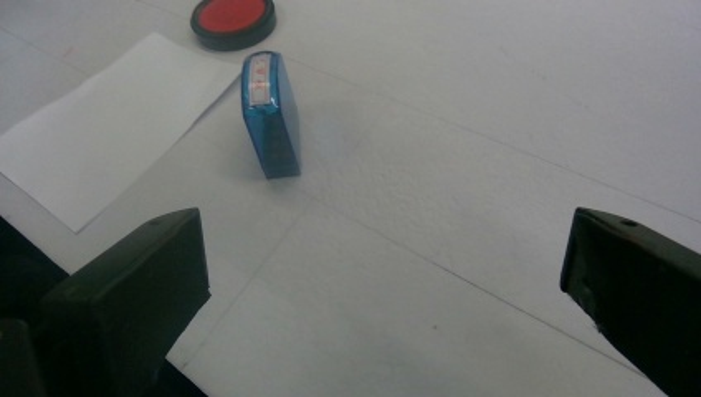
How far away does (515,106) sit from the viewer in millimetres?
235

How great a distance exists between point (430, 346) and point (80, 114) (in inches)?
11.07

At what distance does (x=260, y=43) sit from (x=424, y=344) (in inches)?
9.85

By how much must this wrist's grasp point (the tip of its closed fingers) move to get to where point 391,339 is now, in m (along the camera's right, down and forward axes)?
(0.011, 0.058, 0.055)

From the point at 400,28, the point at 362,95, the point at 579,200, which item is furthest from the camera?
the point at 400,28

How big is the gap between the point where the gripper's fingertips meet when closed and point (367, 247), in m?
0.081

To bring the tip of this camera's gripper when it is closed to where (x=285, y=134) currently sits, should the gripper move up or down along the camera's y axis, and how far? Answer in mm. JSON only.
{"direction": "up", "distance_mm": 42}

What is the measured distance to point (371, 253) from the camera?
189mm

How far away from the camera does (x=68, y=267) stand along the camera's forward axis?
197 millimetres

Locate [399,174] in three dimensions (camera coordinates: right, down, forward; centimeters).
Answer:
(3.0, -1.5, 21.3)

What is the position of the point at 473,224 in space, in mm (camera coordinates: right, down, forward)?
(67, 14, 194)

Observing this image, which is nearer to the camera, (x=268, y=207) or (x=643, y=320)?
(x=643, y=320)

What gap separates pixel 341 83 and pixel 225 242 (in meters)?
0.137

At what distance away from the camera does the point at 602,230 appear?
7.8cm

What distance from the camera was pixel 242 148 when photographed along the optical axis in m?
0.232

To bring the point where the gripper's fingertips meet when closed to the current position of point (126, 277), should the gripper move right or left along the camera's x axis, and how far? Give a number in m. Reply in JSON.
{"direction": "left", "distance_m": 0.048}

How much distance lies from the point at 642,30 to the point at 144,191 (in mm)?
367

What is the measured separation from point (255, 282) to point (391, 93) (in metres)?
0.153

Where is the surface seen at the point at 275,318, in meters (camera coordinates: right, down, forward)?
(-0.036, 0.059, 0.176)

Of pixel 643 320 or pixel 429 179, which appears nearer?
pixel 643 320

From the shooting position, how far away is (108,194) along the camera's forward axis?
22.0cm

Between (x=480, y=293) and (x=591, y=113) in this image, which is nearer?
(x=480, y=293)

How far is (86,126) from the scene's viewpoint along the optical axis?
25.1 cm

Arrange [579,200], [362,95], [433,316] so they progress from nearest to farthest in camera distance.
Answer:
[433,316], [579,200], [362,95]

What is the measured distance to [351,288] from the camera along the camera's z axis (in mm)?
181

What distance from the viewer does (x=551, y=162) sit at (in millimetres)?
210

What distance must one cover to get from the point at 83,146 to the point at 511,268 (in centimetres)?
27.9
